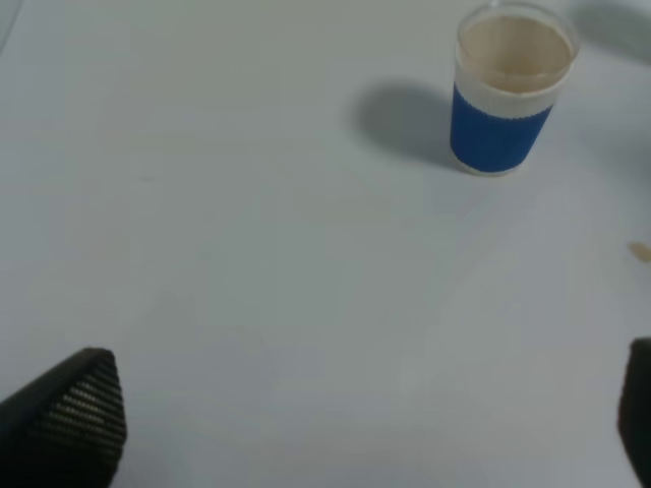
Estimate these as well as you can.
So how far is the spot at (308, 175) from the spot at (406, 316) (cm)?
13.1

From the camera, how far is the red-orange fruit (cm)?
Red-orange fruit not found.

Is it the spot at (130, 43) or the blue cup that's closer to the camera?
blue cup

